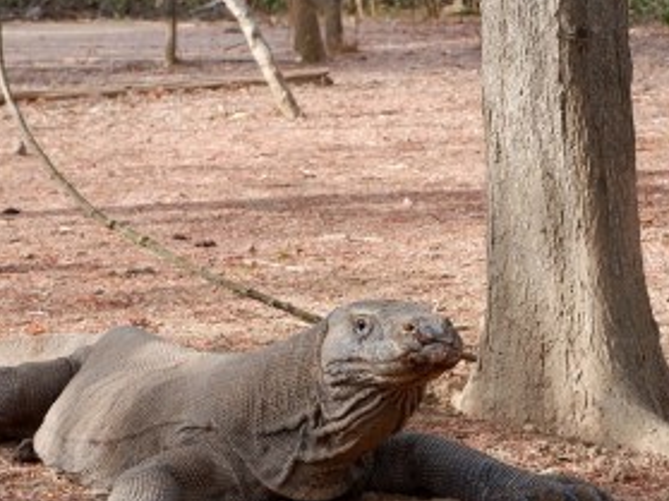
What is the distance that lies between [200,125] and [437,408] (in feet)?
33.3

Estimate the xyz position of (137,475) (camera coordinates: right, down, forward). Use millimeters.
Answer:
(-502, 575, 5392)

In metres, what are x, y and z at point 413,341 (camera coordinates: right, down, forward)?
(0.19, 0.22, 5.08)

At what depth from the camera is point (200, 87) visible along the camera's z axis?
19741mm

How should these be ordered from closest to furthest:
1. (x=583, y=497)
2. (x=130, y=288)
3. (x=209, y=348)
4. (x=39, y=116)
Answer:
(x=583, y=497) < (x=209, y=348) < (x=130, y=288) < (x=39, y=116)

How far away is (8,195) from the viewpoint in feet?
41.8

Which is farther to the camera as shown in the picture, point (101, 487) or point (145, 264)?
point (145, 264)

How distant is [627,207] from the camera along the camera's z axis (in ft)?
21.3

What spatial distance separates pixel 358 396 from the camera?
5.33m

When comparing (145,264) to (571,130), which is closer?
(571,130)

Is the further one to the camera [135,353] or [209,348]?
[209,348]

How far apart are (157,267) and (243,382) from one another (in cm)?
414

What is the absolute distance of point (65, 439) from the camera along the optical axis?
6192mm

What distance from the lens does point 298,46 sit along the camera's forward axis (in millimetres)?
22296

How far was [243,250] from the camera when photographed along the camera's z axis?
10311 millimetres

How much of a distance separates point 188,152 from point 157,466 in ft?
31.6

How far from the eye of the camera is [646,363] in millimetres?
6443

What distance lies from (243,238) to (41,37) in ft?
67.1

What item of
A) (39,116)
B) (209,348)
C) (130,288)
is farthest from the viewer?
(39,116)

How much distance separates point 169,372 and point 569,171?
1379 mm

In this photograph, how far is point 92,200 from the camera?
40.8 ft

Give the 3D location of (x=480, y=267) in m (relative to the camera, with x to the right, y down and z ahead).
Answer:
(0.66, 0.08, 9.59)

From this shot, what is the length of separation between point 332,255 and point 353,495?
4.44m
